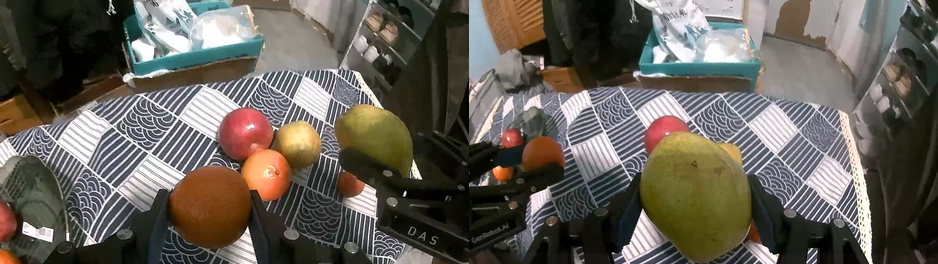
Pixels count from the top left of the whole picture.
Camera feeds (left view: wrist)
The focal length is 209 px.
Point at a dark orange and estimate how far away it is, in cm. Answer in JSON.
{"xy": [209, 206], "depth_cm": 9.5}
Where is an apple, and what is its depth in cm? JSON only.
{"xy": [245, 134], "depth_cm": 25.5}
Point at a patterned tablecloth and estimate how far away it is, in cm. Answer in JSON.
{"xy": [126, 145], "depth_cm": 28.4}
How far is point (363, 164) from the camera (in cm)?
11.3
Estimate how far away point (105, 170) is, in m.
0.254
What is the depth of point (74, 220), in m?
0.226
